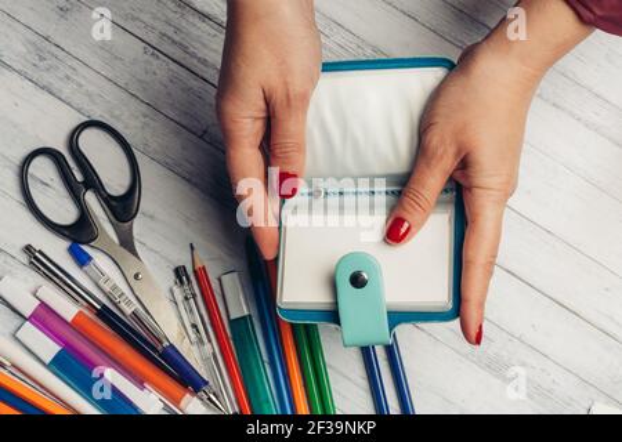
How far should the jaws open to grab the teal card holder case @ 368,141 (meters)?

0.096 m

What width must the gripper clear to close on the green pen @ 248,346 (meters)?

0.014 m

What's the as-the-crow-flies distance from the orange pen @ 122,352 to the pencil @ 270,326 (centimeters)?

8.9 cm

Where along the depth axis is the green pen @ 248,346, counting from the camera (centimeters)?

69.9 cm

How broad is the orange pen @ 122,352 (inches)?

0.5 in

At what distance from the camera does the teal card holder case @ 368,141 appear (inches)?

25.0 in

